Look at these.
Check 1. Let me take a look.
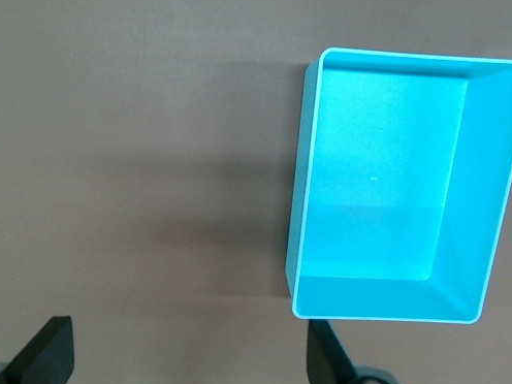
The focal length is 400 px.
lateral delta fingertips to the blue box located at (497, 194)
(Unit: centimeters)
Taken left-right from the claw, the blue box located at (497, 194) is located 32.5 centimeters right.
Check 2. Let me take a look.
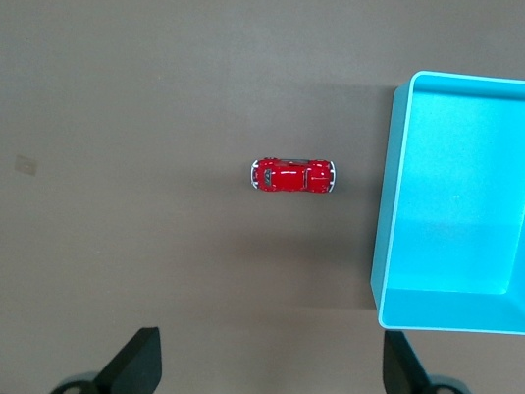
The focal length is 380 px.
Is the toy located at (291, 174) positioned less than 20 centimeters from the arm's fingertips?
Nope.
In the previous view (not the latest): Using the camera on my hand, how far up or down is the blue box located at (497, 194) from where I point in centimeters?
Measured in the wrist cam image, the blue box located at (497, 194)'s vertical distance from the end effector's aim line is 1.5 centimeters up.
